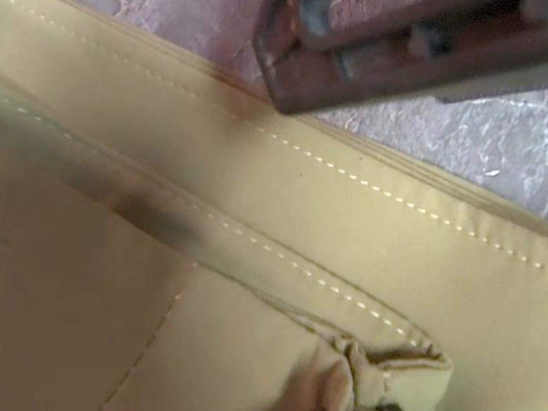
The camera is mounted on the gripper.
**Which one's nearer, the spot at (127, 18) or the spot at (142, 297)?**
spot at (142, 297)

**Which one's nearer, the spot at (475, 395) or the spot at (211, 160)?**
spot at (475, 395)

**What is the distance between the camera and the spot at (477, 408), in cm? A rough figure will do.**
9

**Could you estimate how far the spot at (163, 274) is from the camera, in cm? A rough figure will do.**
11

**How far is the spot at (306, 319) from where the picture was taken, in cm? A rough figure will do.**
11

